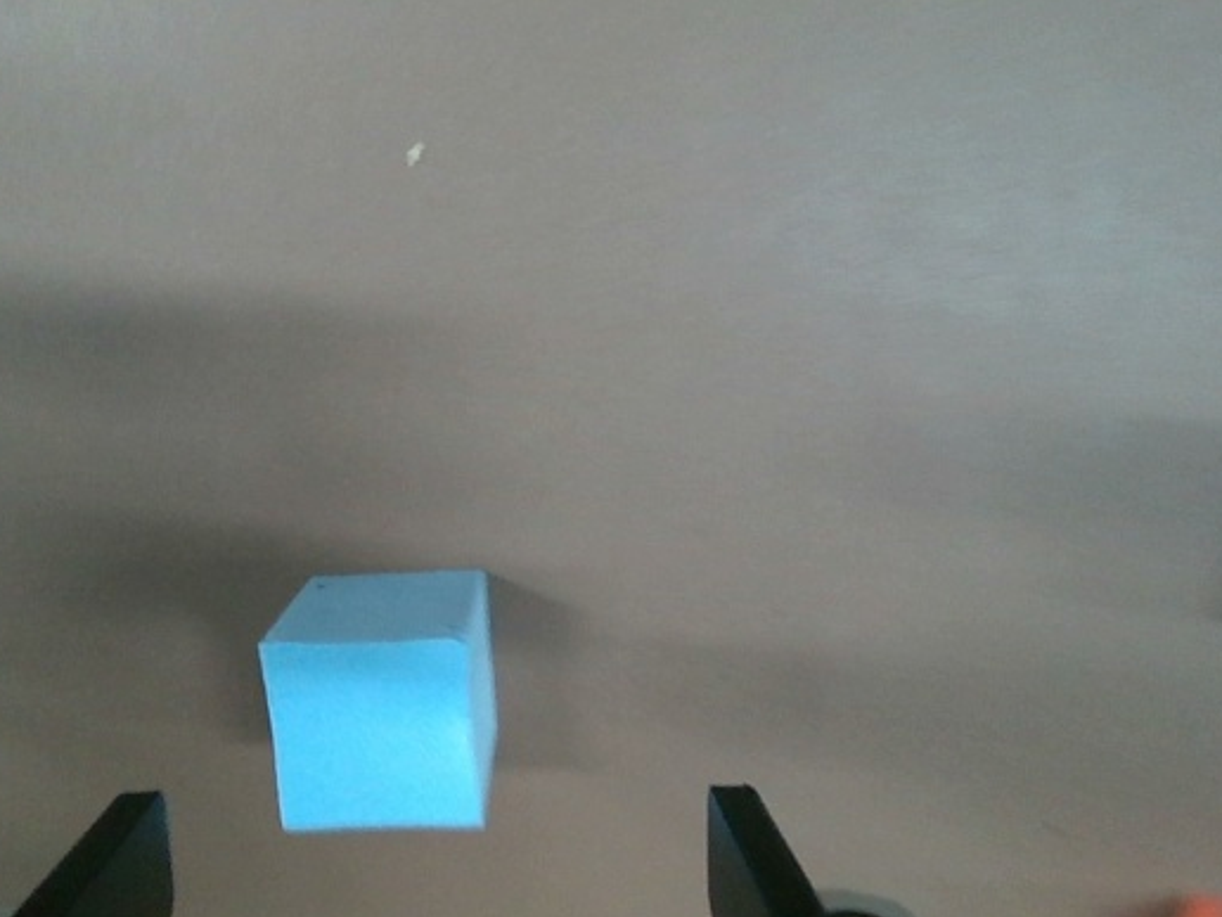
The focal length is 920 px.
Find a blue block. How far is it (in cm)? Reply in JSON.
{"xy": [380, 700], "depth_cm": 24.3}
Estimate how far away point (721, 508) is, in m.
0.295
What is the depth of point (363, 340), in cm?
29.1
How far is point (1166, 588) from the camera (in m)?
0.292
